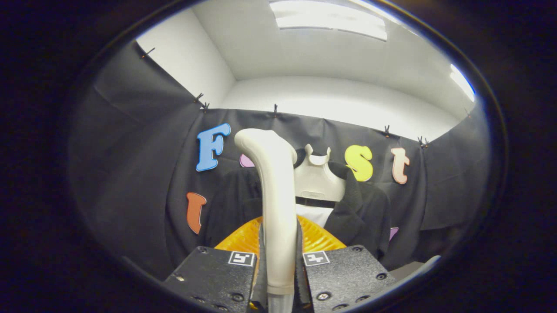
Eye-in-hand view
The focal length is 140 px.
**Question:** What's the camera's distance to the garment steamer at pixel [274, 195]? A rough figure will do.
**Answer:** 0.12 m

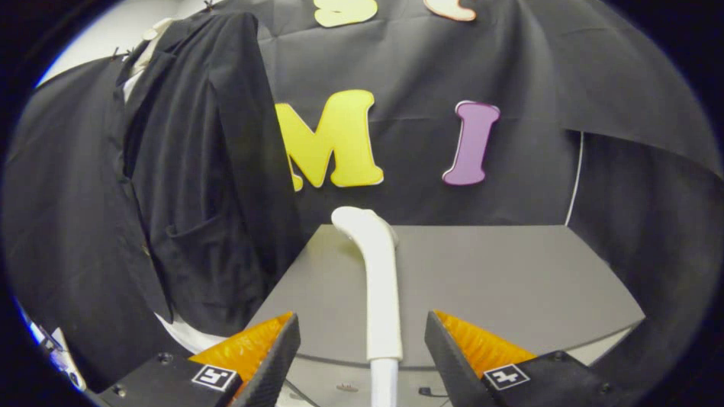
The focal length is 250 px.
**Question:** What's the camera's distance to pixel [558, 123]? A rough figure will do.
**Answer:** 0.56 m

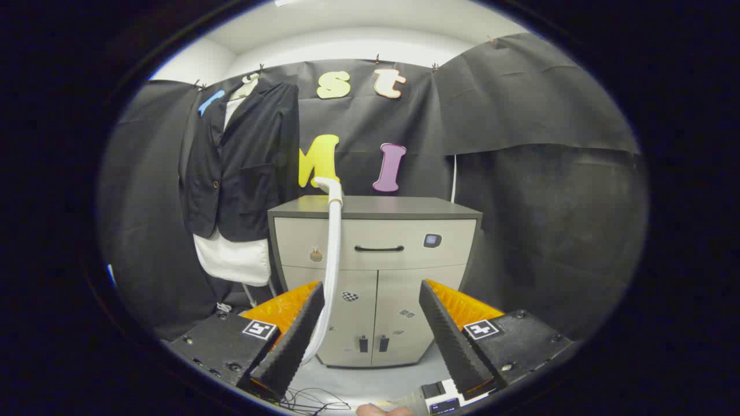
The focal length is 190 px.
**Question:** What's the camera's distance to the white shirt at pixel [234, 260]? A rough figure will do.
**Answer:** 0.44 m

